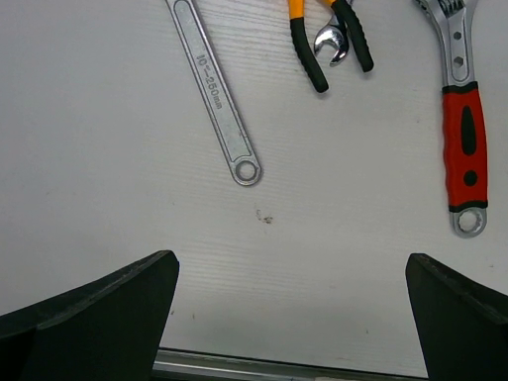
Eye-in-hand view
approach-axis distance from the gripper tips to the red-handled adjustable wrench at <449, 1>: 24.4 centimetres.
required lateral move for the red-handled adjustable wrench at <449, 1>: Right.
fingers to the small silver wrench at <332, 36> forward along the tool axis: 23.3 centimetres.
